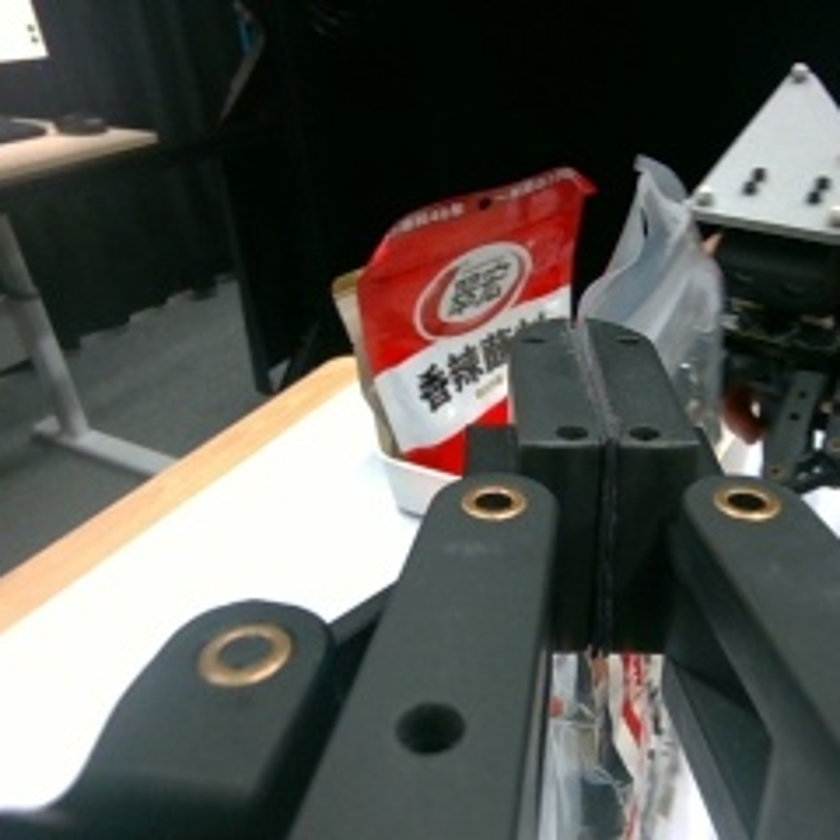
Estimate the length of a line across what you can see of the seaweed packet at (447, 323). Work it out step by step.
Real size ≈ 16.9 cm
Opposite edges: (389, 421), (535, 177)
Apparent size = sqrt((535 - 389)^2 + (421 - 177)^2) = 284 px
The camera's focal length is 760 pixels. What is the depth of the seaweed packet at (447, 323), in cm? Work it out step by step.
Distance = focal length * real size / apparent size = 760 * 16.9 / 284 = 45.2 cm
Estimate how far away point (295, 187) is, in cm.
145.1
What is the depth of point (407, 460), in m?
0.489
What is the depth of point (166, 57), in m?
2.366
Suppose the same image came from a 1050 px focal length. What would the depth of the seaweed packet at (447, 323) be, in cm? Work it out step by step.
Distance = focal length * real size / apparent size = 1050 * 16.9 / 284 = 62.5 cm
